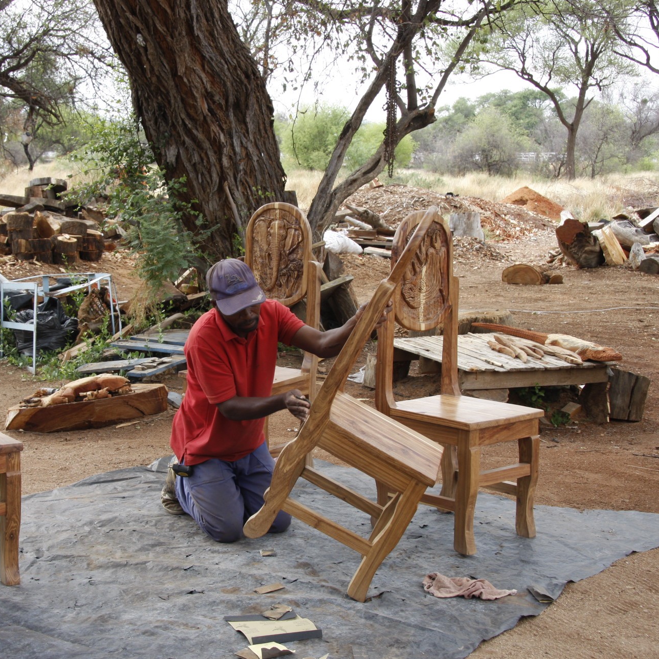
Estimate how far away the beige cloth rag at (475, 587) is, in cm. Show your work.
Opposite edges: (422, 582), (514, 594)
Real size ~ 35.6 cm
Apparent size = sqrt((514 - 422)**2 + (594 - 582)**2) = 93 px
Focal length ~ 770 px
Depth = focal length * real size / apparent size = 770 * 35.6 / 93 = 294.8 cm
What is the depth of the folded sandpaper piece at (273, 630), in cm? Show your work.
Opposite edges: (224, 618), (322, 635)
Real size ~ 33.1 cm
Apparent size = sqrt((322 - 224)**2 + (635 - 618)**2) = 99 px
Depth = focal length * real size / apparent size = 770 * 33.1 / 99 = 257.4 cm
